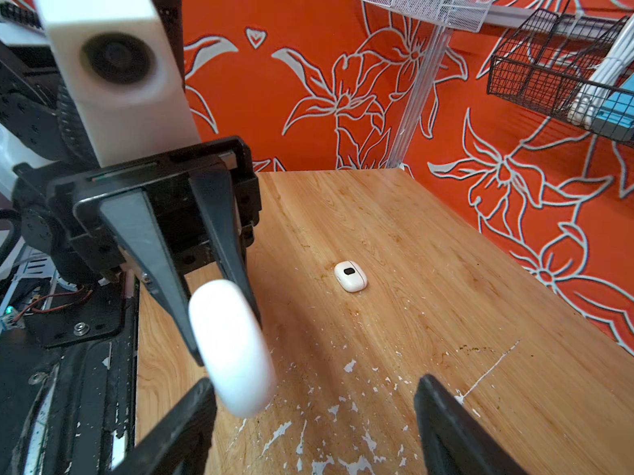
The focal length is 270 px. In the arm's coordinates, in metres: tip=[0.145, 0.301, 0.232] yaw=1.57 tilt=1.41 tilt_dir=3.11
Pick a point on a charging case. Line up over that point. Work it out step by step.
Charging case: at (232, 349)
Going straight down, the gripper lands: below the image
Offset right in the image ≈ -0.029 m
Offset up in the image ≈ 0.009 m
Image right, in the arm's axes = (cos(yaw), sin(yaw)) = (cos(1.57), sin(1.57)) = (0.001, 1.000)
Image up, in the arm's axes = (-sin(yaw), cos(yaw)) = (-1.000, 0.001)
Move = offset right * image right + offset up * image up = -0.029 * (0.001, 1.000) + 0.009 * (-1.000, 0.001) = (-0.009, -0.029) m
New position = tip + move = (0.145, 0.301) + (-0.009, -0.029) = (0.136, 0.272) m
Distance to move = sqrt((-0.009)^2 + (-0.029)^2) = 0.030 m
Lined up before the move (within 0.02 m)? 0.030 >= 0.02, so no
